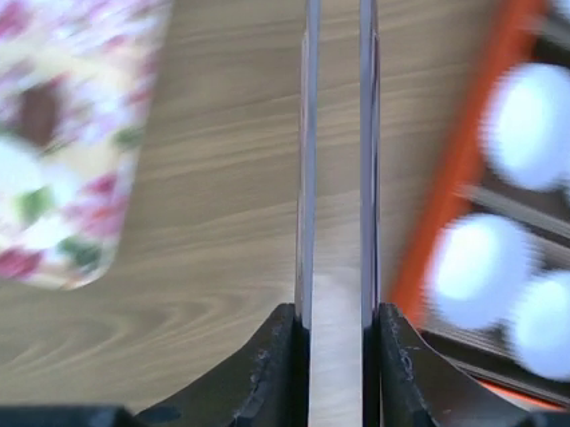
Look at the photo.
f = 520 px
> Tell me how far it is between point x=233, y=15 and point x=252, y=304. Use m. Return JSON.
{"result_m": 0.184}
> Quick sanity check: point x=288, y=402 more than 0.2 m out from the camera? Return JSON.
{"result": false}
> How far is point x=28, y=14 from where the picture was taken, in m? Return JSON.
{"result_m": 0.335}
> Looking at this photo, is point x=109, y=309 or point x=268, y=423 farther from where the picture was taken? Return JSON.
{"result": "point x=109, y=309"}
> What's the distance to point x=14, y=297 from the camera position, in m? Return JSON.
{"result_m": 0.350}
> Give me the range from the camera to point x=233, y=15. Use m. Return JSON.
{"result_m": 0.340}
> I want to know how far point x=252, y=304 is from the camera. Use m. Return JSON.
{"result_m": 0.350}
